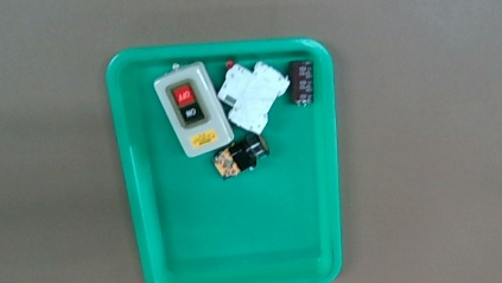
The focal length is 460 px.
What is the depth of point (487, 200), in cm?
66.2
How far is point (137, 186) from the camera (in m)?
0.570
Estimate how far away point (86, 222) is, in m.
0.604
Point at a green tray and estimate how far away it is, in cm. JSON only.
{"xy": [256, 231], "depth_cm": 63.4}
